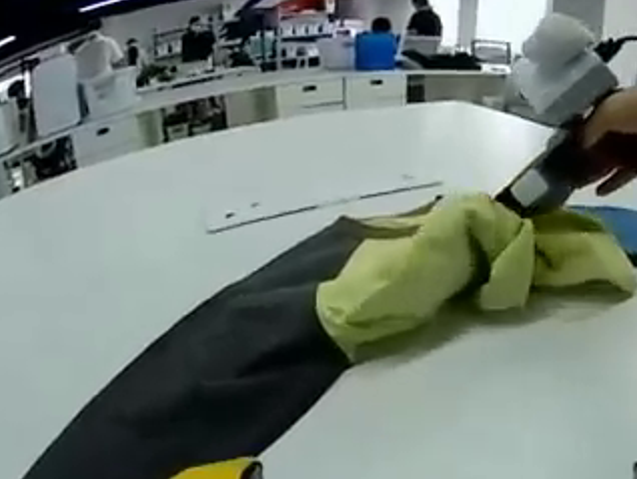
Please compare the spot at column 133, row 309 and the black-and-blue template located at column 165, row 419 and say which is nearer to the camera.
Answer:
The closer one is the black-and-blue template located at column 165, row 419.
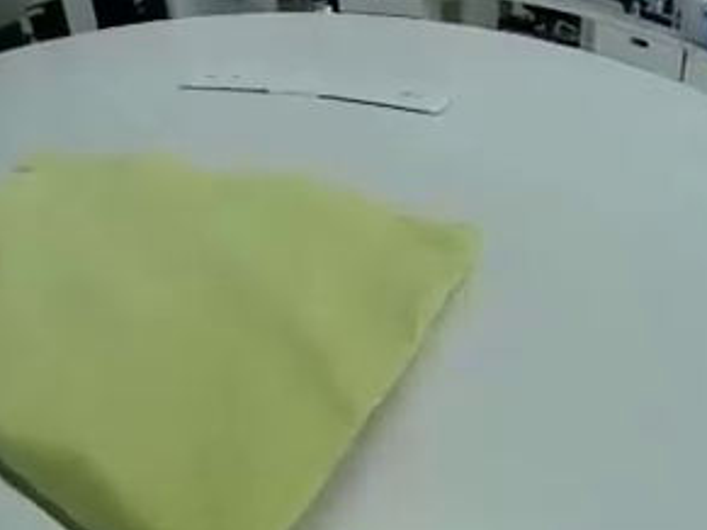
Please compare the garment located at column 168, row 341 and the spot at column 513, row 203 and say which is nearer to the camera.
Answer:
The closer one is the garment located at column 168, row 341.
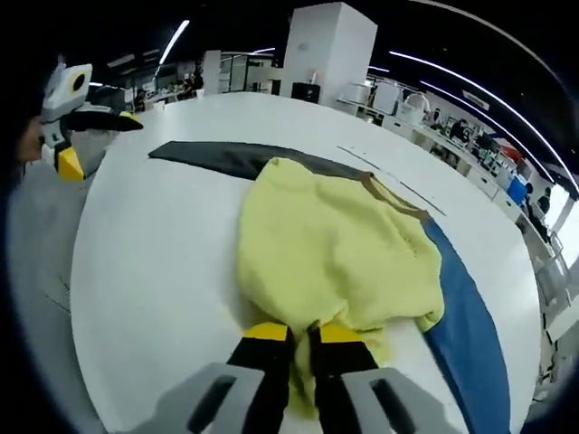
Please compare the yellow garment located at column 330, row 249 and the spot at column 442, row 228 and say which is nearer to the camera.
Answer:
The closer one is the yellow garment located at column 330, row 249.
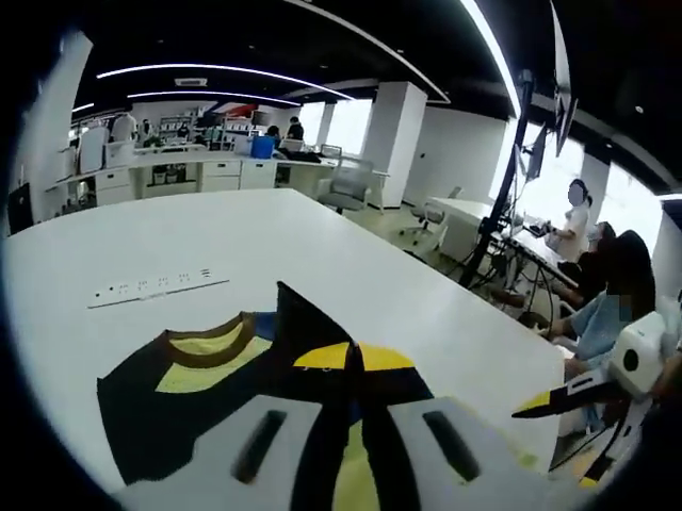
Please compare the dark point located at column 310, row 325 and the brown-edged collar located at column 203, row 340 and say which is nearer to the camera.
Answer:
The closer one is the dark point.
